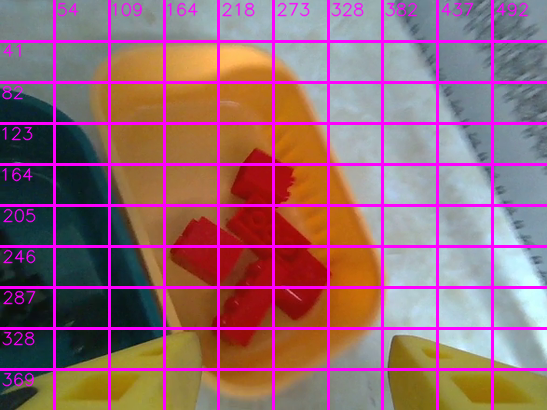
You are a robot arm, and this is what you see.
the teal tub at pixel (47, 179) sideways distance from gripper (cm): left by 17.2
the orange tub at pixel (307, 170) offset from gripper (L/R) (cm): right by 1.1
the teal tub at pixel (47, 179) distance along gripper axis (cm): 16.7
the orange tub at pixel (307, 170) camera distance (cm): 31.8
